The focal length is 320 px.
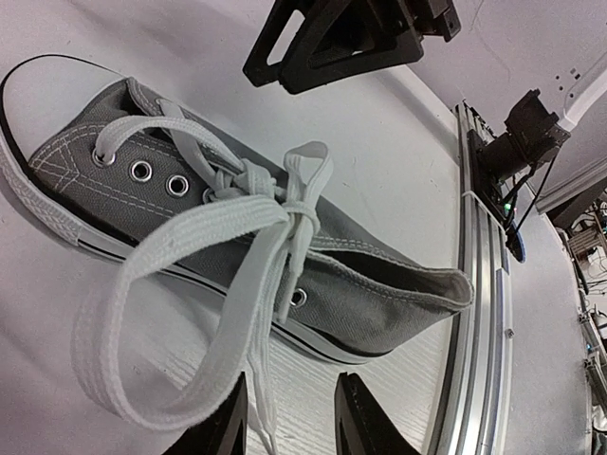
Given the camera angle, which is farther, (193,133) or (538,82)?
(538,82)

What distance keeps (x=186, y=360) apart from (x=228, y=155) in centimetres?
9.1

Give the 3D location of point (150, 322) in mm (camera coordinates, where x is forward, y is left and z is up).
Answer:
(129, 64, -45)

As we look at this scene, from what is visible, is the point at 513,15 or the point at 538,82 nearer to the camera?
the point at 513,15

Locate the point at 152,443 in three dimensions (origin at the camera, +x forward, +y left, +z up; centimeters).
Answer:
(10.4, 6.0, -9.2)

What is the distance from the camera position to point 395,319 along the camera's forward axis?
0.454ft

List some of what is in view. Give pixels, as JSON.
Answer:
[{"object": "white lace", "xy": [190, 237]}]

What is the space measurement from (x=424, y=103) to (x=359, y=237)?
41.2 cm

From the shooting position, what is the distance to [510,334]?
0.27m

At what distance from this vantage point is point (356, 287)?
0.14m

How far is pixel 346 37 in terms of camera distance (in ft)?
0.51

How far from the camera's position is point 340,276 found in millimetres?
138

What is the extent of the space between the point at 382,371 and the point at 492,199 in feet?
1.04

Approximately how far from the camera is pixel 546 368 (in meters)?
0.31

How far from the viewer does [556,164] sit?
0.54m

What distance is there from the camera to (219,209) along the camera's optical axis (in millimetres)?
84

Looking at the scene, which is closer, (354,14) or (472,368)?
(354,14)

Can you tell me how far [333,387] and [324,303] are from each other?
6.6 centimetres
